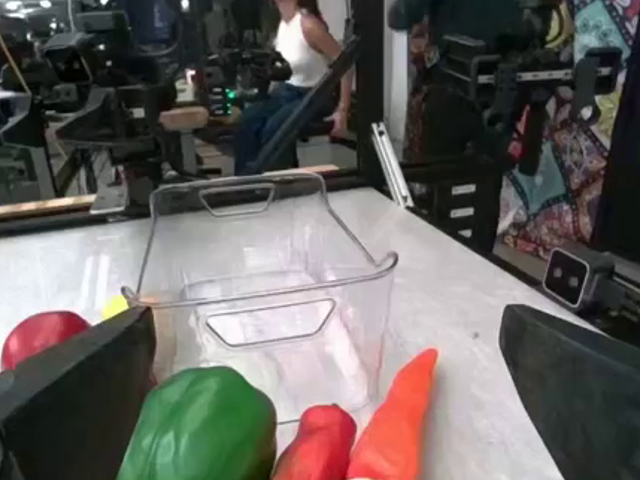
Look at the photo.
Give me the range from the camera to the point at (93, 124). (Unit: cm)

Its depth is about 49.2 cm.

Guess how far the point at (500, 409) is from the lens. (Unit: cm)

I'd say 33.8 cm.

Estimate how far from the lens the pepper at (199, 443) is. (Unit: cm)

Estimated at 22.5 cm.

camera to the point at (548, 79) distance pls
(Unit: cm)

About 73.1 cm.

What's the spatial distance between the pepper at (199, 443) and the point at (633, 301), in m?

Around 0.360 m.

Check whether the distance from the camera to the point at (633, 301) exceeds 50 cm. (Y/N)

N

